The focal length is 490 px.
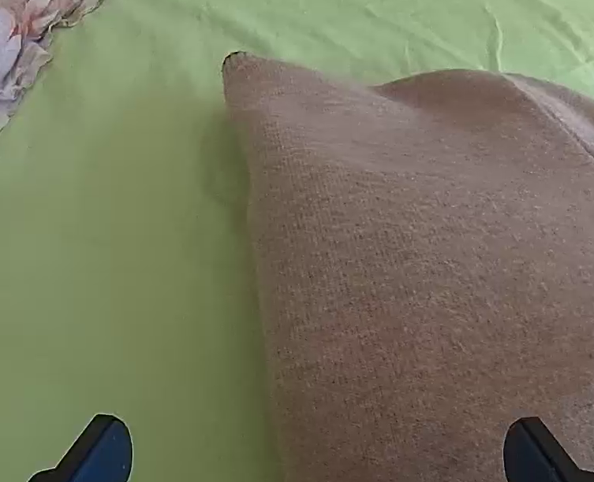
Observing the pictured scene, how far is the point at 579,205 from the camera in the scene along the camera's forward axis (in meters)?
0.18

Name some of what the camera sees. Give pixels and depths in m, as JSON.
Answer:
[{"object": "light green sheet", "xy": [51, 323], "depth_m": 0.232}, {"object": "folded taupe knit sweater", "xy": [485, 354], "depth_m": 0.144}]

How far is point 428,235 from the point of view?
0.17 metres

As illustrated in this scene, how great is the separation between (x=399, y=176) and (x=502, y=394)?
0.324ft

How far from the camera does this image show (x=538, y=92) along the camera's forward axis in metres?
0.25

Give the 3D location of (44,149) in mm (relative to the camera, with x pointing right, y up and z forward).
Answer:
(-192, 72, 330)

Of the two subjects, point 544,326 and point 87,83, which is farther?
point 87,83

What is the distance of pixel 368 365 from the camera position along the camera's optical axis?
146 mm

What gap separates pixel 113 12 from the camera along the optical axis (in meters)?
0.42

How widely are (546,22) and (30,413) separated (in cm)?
48.2

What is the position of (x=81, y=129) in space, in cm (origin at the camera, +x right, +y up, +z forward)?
(-16.3, 8.6, 33.6)

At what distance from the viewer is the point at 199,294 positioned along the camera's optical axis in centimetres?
23.6

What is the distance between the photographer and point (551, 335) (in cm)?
14.7

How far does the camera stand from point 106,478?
90 millimetres

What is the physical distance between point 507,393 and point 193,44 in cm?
35.4

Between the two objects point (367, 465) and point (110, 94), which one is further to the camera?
point (110, 94)

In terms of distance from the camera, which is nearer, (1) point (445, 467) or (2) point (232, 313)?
(1) point (445, 467)

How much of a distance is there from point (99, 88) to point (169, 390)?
27.0cm
